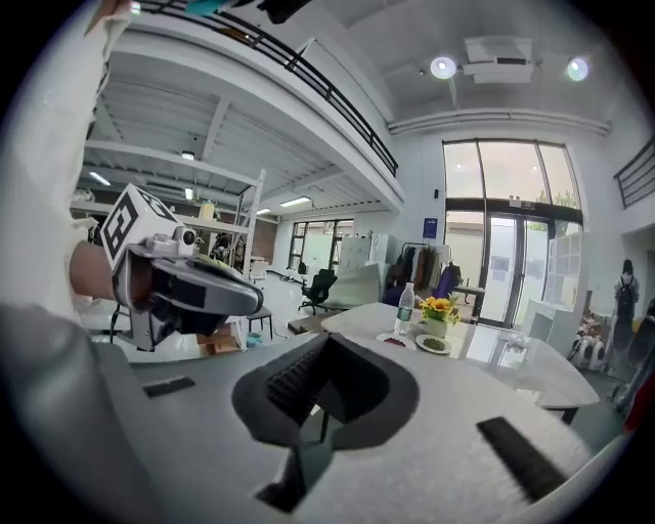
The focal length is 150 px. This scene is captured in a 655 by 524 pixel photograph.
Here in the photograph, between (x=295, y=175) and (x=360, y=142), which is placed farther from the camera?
(x=295, y=175)

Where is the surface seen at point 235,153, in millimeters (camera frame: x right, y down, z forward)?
(-1699, -1929, 2267)

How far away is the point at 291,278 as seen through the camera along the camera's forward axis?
6.084 meters

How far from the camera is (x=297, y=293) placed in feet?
15.354

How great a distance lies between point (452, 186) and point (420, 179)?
84.4 centimetres

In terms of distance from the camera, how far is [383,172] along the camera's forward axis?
2.592 m

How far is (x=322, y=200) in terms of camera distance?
4.547 m

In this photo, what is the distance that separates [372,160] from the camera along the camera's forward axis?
227.6 centimetres

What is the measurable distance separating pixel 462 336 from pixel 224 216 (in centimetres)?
681.8

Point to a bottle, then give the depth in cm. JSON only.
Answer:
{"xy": [405, 307], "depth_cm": 61.9}

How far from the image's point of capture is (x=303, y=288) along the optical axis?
3478 millimetres

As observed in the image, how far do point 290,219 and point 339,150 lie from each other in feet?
15.889

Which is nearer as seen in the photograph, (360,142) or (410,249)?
(360,142)

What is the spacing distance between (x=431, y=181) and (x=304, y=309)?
14.322ft

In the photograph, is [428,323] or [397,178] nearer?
[428,323]

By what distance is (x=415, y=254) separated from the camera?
2.989 meters

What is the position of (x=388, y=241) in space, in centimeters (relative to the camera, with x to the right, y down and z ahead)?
(138.7, -39.2, 343.3)

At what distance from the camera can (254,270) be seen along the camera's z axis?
418.1 centimetres
